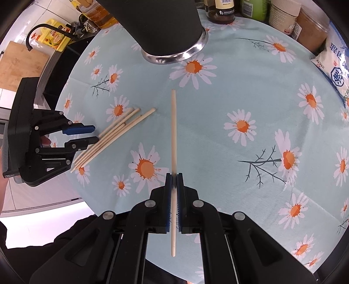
From where the picture was taken, the holder at pixel (165, 33) is about 12.2 cm away.
From where the picture was taken, the point at (229, 125) is about 14.6 cm away.
From where the picture was taken, the counter at pixel (250, 91) is about 13.8 cm away.
From where the picture was taken, the point at (74, 231) is about 4.6 cm away.
From where the picture was taken, the point at (221, 184) is about 14.5 cm away.
From where the picture was taken, the point at (66, 145) is about 15.5 cm away.
The additional distance from the camera to the point at (169, 110), beyond the point at (139, 223), is 11.0 cm.
